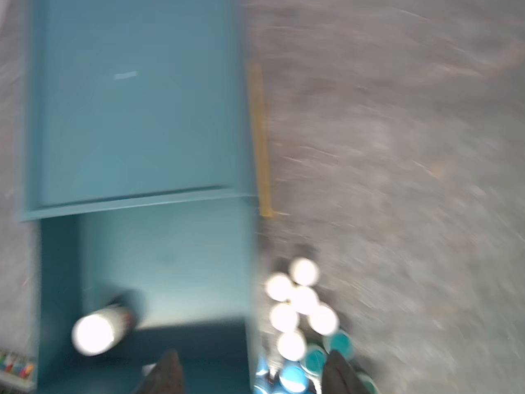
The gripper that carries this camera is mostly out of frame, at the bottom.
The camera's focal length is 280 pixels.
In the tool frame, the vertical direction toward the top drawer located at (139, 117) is up.
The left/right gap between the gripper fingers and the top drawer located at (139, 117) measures 87 mm to the left.
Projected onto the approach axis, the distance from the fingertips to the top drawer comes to 161 mm.
